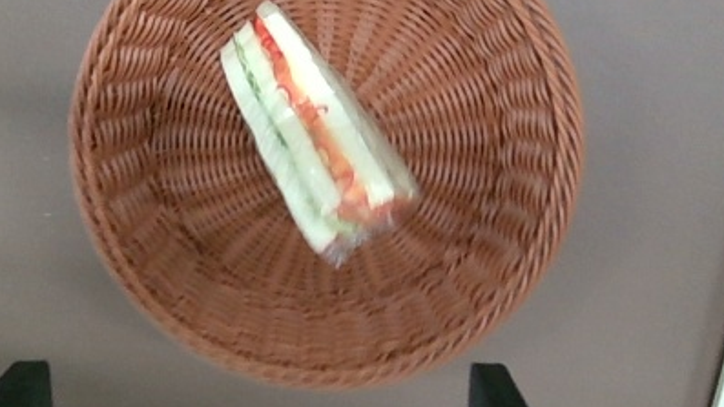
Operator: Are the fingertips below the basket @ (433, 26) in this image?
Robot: Yes
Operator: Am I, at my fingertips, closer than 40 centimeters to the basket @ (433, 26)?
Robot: Yes
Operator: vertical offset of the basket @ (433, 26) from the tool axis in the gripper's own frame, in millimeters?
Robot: Up 79 millimeters
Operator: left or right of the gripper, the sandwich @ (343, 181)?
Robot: Right
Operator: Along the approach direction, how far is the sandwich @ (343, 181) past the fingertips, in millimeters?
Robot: About 179 millimeters
